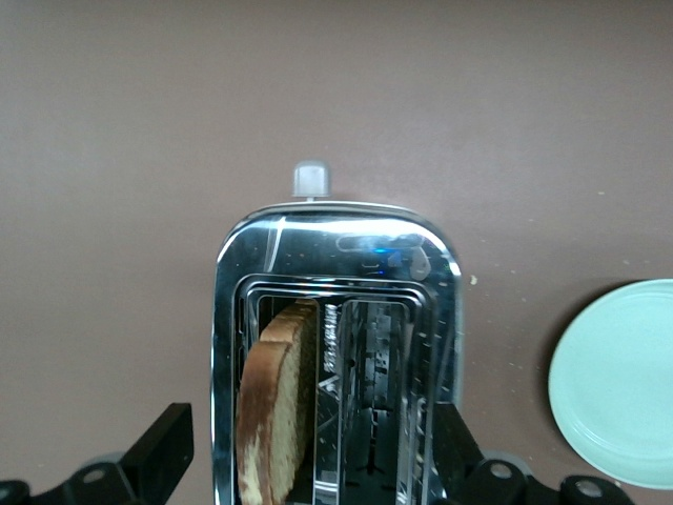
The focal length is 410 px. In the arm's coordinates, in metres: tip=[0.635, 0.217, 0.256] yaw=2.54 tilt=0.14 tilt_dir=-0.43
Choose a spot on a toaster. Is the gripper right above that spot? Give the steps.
Toaster: pixel (376, 268)
Where the gripper would land: (340, 347)
Gap right in the image ≈ 0.022 m
Gap up in the image ≈ 0.046 m
Image right, in the arm's axes = (cos(yaw), sin(yaw)) = (cos(2.54), sin(2.54)) = (-0.824, 0.566)
Image up, in the arm's axes = (-sin(yaw), cos(yaw)) = (-0.566, -0.824)
Move = gap right × image right + gap up × image up = 0.022 × (-0.824, 0.566) + 0.046 × (-0.566, -0.824) = (-0.044, -0.025) m
Target = tip + move = (0.635, 0.217) + (-0.044, -0.025) = (0.591, 0.192) m
Length of the move = √((-0.044)² + (-0.025)²) = 0.051 m
Lined up (within 0.02 m)? 0.051 ≥ 0.02, so no
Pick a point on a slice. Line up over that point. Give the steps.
Slice: pixel (274, 412)
Where the gripper would land: (340, 347)
Gap right in the image ≈ -0.029 m
Gap up in the image ≈ -0.022 m
Image right, in the arm's axes = (cos(yaw), sin(yaw)) = (cos(2.54), sin(2.54)) = (-0.824, 0.566)
Image up, in the arm's axes = (-sin(yaw), cos(yaw)) = (-0.566, -0.824)
Move = gap right × image right + gap up × image up = -0.029 × (-0.824, 0.566) + (-0.022) × (-0.566, -0.824) = (0.036, 0.002) m
Target = tip + move = (0.635, 0.217) + (0.036, 0.002) = (0.671, 0.219) m
Length of the move = √(0.036² + 0.002²) = 0.036 m
Lined up before moving (within 0.02 m)? 0.036 ≥ 0.02, so no
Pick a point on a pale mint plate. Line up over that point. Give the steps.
Pale mint plate: pixel (611, 372)
Where the gripper would land: (340, 347)
Gap right in the image ≈ 0.240 m
Gap up in the image ≈ -0.081 m
Image right, in the arm's axes = (cos(yaw), sin(yaw)) = (cos(2.54), sin(2.54)) = (-0.824, 0.566)
Image up, in the arm's axes = (-sin(yaw), cos(yaw)) = (-0.566, -0.824)
Move = gap right × image right + gap up × image up = 0.240 × (-0.824, 0.566) + (-0.081) × (-0.566, -0.824) = (-0.152, 0.203) m
Target = tip + move = (0.635, 0.217) + (-0.152, 0.203) = (0.483, 0.420) m
Length of the move = √((-0.152)² + 0.203²) = 0.254 m
Lined up before moving (within 0.02 m)? 0.254 ≥ 0.02, so no
